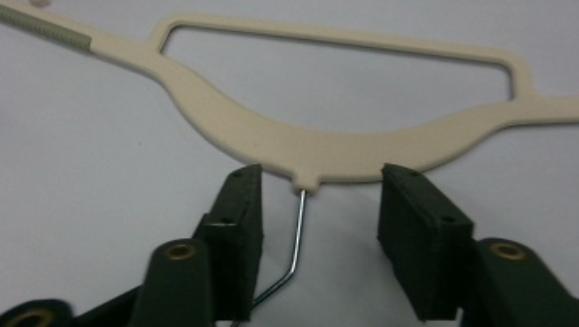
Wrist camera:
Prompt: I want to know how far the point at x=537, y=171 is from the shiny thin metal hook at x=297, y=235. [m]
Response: 0.084 metres

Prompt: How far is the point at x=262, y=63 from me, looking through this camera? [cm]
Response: 14.4 centimetres

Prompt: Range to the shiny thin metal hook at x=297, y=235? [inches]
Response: 4.3 inches

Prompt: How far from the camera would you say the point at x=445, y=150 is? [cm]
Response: 12.0 centimetres

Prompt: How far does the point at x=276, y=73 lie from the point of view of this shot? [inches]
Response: 5.6 inches

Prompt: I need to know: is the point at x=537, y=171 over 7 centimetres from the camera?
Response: yes

